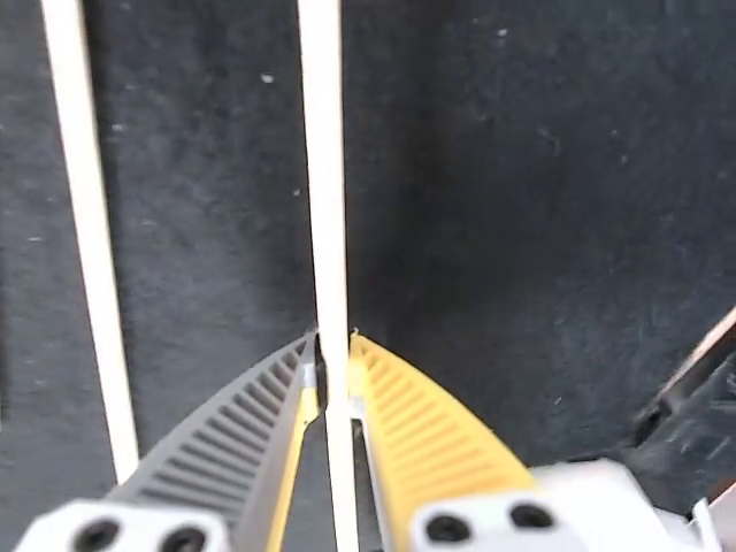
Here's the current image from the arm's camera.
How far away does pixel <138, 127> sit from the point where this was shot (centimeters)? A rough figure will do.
Roughly 12 cm
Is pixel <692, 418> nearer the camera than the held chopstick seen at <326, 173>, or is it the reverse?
The held chopstick seen at <326, 173>
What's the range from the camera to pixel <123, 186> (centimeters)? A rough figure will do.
Roughly 12 cm
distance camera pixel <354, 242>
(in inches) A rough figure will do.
Roughly 5 in
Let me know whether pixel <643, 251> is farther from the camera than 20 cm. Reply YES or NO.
NO
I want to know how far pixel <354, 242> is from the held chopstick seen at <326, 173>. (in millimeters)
Roughly 28 mm
